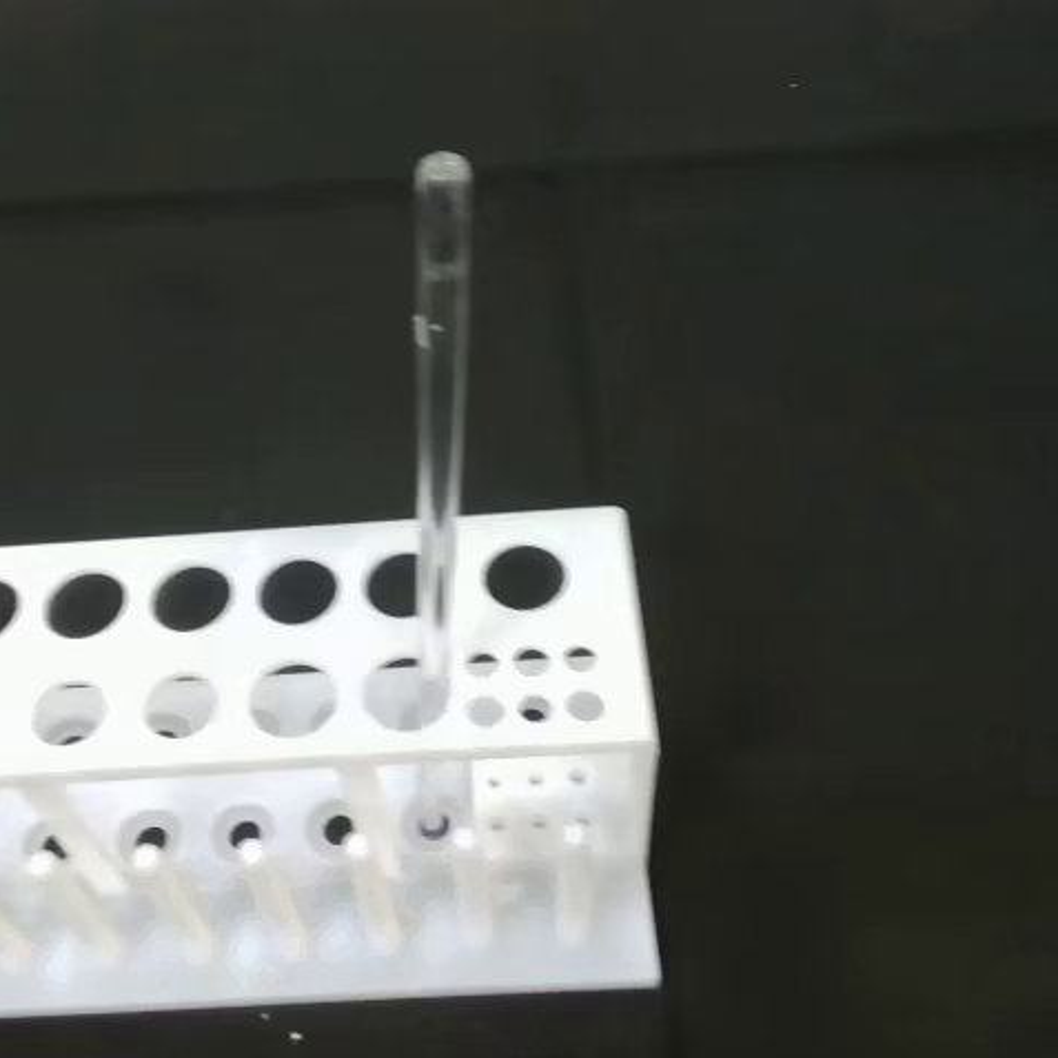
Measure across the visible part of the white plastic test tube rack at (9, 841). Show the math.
True size ≈ 13.2 cm
Edge pixels: (186, 538), (208, 1005)
Size in pixels = √((208 − 186)² + (1005 − 538)²) = 468 px
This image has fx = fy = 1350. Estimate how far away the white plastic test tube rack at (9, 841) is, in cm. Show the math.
Depth = focal length × true size ÷ size in pixels = 1350 × 13.2 ÷ 468 = 38.1 cm
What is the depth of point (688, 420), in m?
0.499
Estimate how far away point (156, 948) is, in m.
0.390
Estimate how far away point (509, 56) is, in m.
0.635
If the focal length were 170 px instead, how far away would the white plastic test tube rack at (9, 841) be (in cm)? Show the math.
Depth = focal length × true size ÷ size in pixels = 170 × 13.2 ÷ 468 = 4.8 cm
